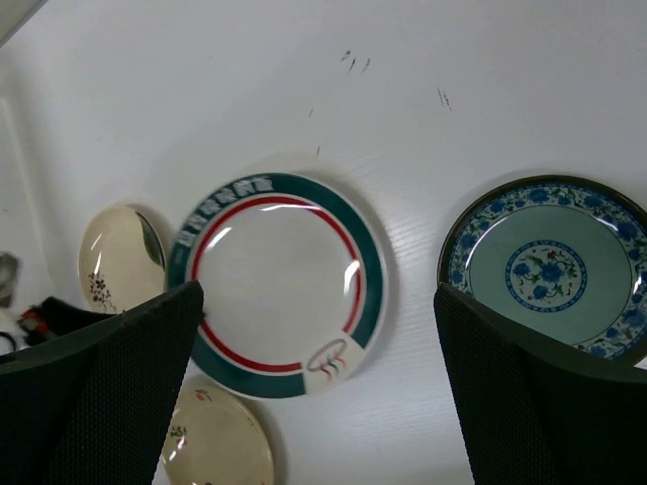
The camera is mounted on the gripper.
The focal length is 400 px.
<question>please estimate depth for point (71, 207)</question>
<answer>Around 20.3 in</answer>
<question>the depth at the red-ringed plate at (274, 284)?</question>
<answer>Around 15.4 in</answer>
